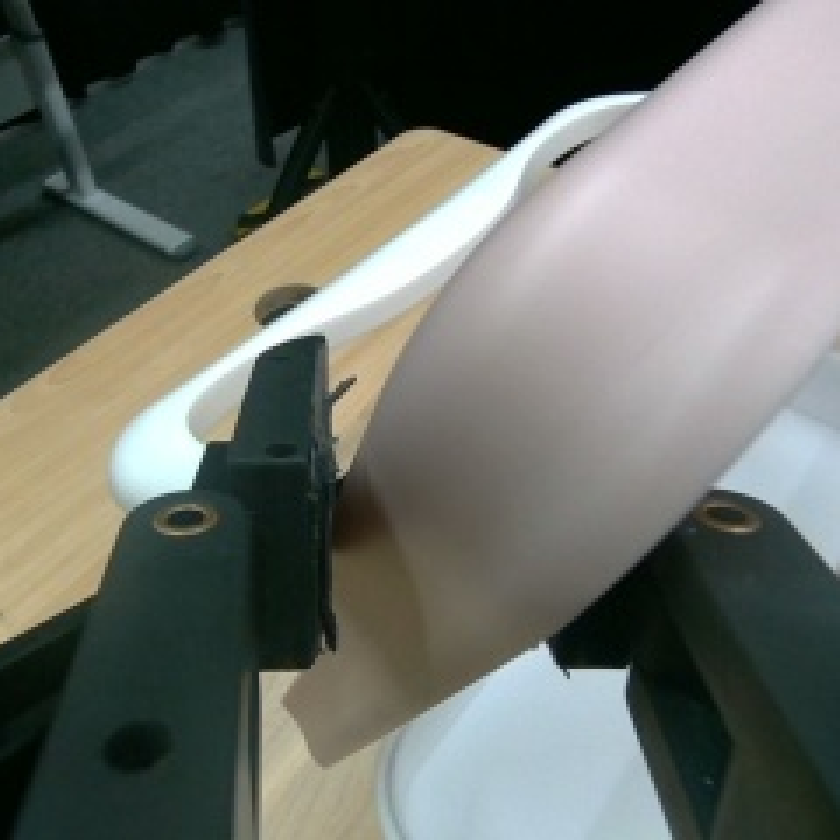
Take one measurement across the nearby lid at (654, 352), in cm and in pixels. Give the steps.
True size ≈ 2.9 cm
Opposite edges: (506, 221), (753, 439)
Apparent size = √((753 − 506)² + (439 − 221)²) = 329 px
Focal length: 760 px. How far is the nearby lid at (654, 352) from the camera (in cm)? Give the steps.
Depth = focal length × true size / apparent size = 760 × 2.9 / 329 = 6.7 cm
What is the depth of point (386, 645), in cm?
9.2
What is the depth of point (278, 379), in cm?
10.0
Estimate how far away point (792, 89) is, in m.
0.06
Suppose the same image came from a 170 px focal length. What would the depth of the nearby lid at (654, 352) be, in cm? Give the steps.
Depth = focal length × true size / apparent size = 170 × 2.9 / 329 = 1.5 cm
